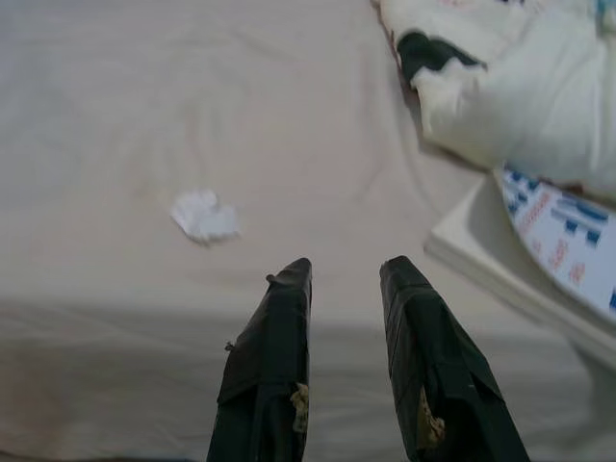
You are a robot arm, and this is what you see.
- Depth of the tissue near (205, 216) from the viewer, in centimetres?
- It's roughly 34.9 centimetres from the lens.
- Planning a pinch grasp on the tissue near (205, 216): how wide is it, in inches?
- It's about 2.1 inches across.
